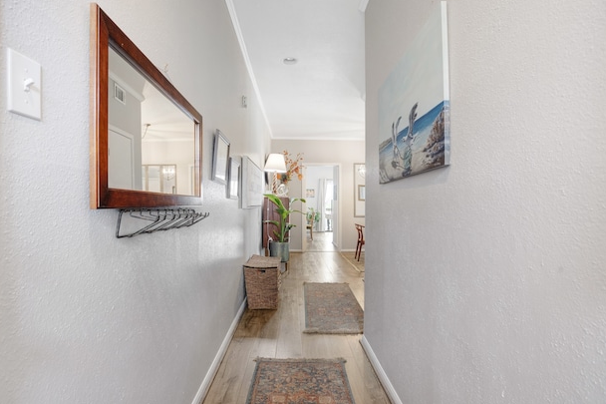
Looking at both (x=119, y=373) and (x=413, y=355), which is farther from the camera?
(x=413, y=355)

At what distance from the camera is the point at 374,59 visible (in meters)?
2.09

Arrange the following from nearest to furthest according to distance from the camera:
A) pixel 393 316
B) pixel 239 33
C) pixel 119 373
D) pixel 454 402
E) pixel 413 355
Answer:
pixel 119 373
pixel 454 402
pixel 413 355
pixel 393 316
pixel 239 33

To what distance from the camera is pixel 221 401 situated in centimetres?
165

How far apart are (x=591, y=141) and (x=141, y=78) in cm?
117

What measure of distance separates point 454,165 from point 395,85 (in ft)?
2.40

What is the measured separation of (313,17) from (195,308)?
2.34 meters

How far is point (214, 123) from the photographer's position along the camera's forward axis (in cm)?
198

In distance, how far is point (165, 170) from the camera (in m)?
1.15

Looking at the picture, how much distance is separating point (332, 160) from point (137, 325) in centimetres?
609

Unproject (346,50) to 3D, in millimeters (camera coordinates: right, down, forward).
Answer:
(429, -1499, 3035)

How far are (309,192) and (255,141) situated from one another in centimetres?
846

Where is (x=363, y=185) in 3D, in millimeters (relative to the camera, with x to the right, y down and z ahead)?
(1350, -376, 6827)

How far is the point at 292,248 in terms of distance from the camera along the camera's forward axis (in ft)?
22.2

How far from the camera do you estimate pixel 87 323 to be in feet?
2.47

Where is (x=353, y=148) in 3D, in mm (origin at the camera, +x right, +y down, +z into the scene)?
(1128, -1204, 6845)

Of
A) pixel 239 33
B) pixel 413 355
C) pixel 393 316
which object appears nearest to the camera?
pixel 413 355

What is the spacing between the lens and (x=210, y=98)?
6.17 feet

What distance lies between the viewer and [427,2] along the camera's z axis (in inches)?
50.1

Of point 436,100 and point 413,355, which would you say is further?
point 413,355

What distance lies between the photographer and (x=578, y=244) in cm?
61

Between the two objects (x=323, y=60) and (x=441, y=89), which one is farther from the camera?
(x=323, y=60)

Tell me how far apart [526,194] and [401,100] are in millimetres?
918
